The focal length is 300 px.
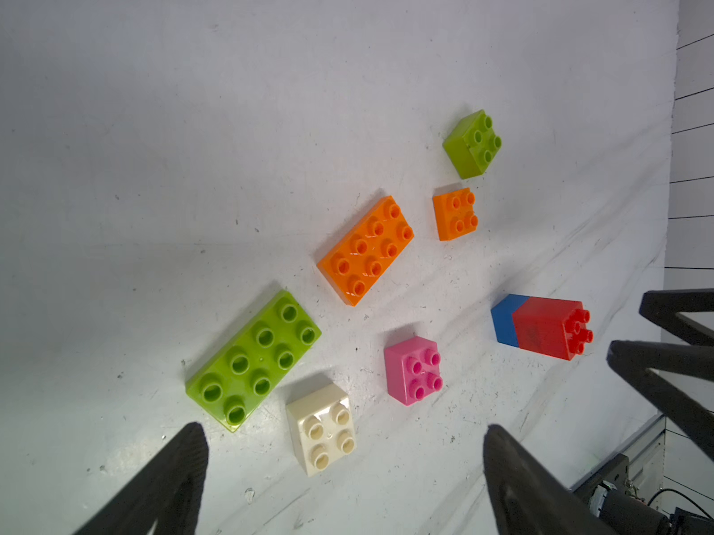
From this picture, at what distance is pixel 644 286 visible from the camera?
1.538ft

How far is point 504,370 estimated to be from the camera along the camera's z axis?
28.1 cm

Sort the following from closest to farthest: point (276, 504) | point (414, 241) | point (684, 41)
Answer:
point (276, 504) < point (414, 241) < point (684, 41)

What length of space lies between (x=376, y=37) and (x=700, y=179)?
65.0cm

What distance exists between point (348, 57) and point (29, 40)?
5.55 inches

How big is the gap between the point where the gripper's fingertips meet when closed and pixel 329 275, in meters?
0.088

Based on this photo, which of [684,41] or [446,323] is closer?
[446,323]

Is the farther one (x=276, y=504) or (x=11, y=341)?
(x=276, y=504)

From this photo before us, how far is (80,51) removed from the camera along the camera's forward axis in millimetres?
114

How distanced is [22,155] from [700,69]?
0.849m

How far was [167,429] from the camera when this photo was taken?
13.6cm

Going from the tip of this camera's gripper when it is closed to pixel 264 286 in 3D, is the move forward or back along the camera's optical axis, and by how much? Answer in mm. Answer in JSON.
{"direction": "forward", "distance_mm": 63}

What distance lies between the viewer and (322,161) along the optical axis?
173 millimetres

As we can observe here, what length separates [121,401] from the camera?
0.126 m

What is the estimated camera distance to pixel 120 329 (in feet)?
0.409

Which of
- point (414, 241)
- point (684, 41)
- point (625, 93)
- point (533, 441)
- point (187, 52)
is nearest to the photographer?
point (187, 52)

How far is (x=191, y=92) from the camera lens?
0.135 metres

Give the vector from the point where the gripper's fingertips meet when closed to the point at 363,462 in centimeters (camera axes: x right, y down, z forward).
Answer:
(0.7, 7.0, 10.4)

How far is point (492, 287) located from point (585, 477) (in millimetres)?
317

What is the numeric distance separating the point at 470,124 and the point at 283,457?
235 mm

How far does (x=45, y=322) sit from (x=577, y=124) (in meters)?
0.451

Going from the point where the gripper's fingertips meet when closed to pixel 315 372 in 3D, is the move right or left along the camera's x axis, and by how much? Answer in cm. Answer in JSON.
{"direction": "left", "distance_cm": 2.2}

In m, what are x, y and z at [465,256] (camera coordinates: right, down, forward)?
(0.087, -0.009, 0.245)

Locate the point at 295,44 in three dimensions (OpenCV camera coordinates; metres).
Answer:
(-0.033, -0.112, 0.160)

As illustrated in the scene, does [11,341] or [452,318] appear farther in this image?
[452,318]

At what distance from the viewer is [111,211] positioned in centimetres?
12.1

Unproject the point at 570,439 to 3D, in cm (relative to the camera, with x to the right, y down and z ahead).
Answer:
(24.8, 18.9, 35.9)
